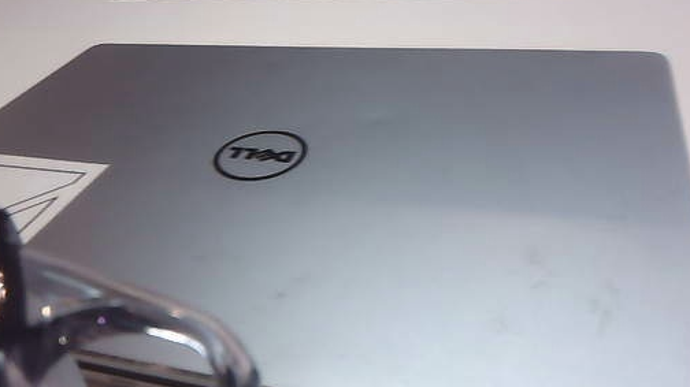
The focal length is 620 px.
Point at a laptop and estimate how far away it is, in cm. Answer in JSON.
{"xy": [445, 244], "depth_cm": 20.4}
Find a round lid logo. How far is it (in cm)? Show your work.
Pixel: (263, 155)
Edges: (215, 155), (304, 155)
Span in the image = 304 - 215 = 89 px
Physical span ≈ 3.9 cm
Depth = focal length · physical span / span in the image = 620 · 3.9 / 89 = 27.2 cm
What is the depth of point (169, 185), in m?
0.251
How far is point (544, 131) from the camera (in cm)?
25.0
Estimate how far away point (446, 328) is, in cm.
17.5
